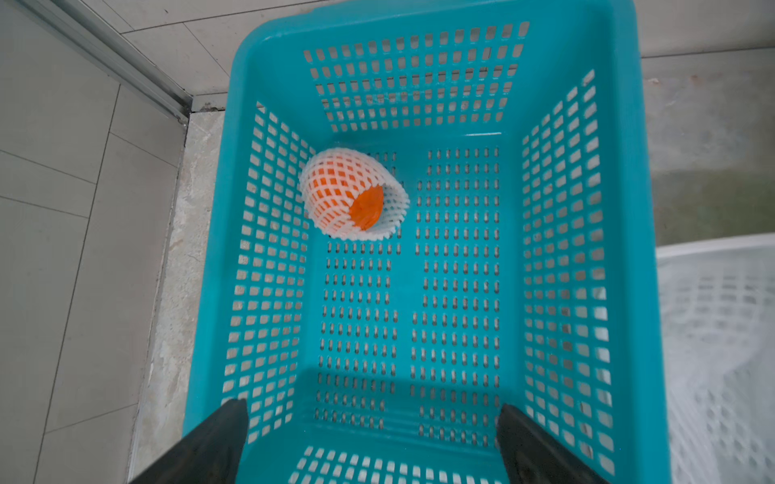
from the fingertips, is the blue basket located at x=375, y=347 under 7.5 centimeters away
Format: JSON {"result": false}
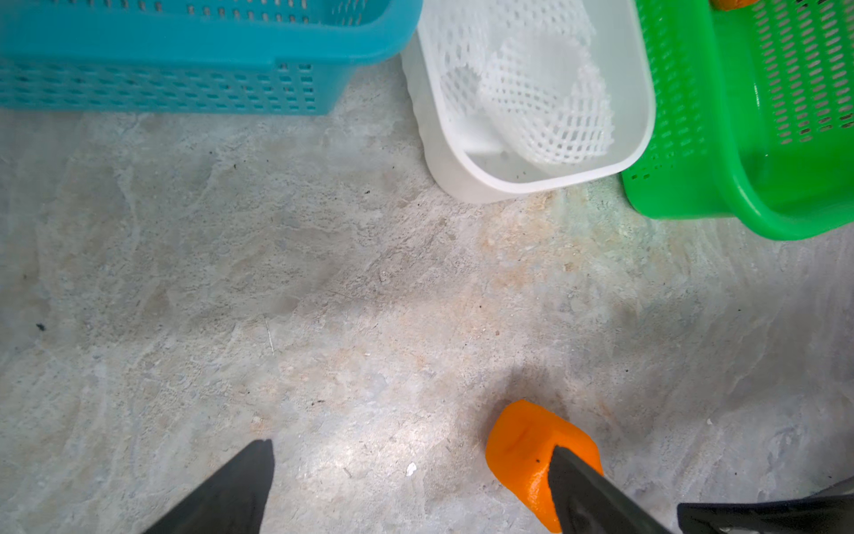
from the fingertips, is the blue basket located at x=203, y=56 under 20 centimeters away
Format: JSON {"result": true}
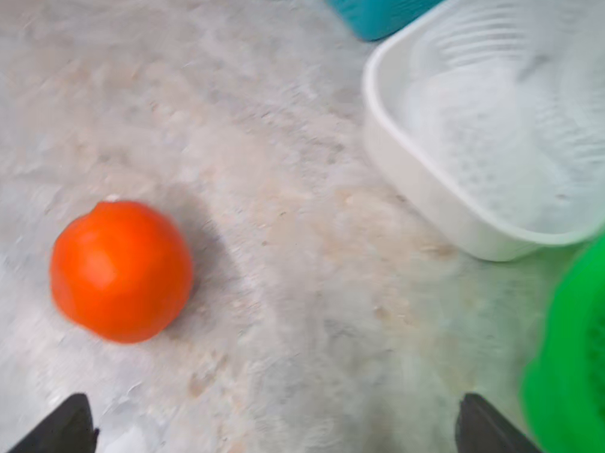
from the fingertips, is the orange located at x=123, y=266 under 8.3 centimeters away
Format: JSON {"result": false}
